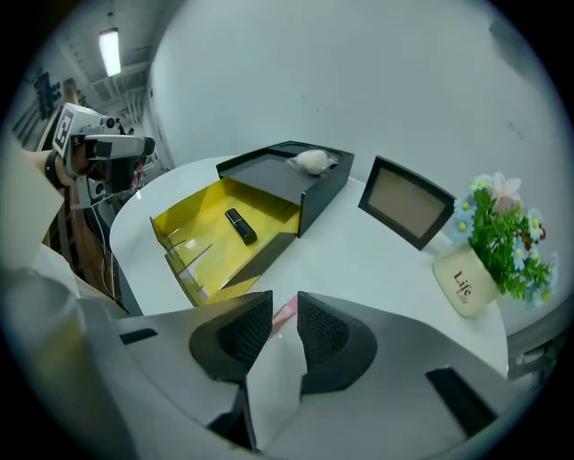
What is the distance between the camera and the tray @ (202, 236)? Answer in a sentence.
The distance between the lens and the tray @ (202, 236) is 8.2 in.

What is the distance between the camera and the thin pink makeup stick @ (283, 313)? Answer in a sentence.
The distance between the lens and the thin pink makeup stick @ (283, 313) is 5.3 in.

What is the distance between the camera and the lipstick @ (239, 225)? Answer in a sentence.
The distance between the lens and the lipstick @ (239, 225) is 7.6 in.

What is the distance between the camera and the surface at (395, 250)? Answer in a sentence.
The distance between the lens and the surface at (395, 250) is 7.6 in.

What is the distance between the camera and the surface at (267, 229)? Answer in a sentence.
The distance between the lens and the surface at (267, 229) is 8.6 in.

What is the distance between the camera and the surface at (336, 308)? Answer in a sentence.
The distance between the lens and the surface at (336, 308) is 3.0 in.

How far is the surface at (311, 142) from me, looking through this camera? Answer in a sentence.
Measured from the camera, the surface at (311, 142) is 15.9 in away.

Please compute the straight-line distance between the thin pink makeup stick @ (283, 313) and the lipstick @ (239, 225). Answer in a sentence.
The segment joining the thin pink makeup stick @ (283, 313) and the lipstick @ (239, 225) has a length of 5.2 in.

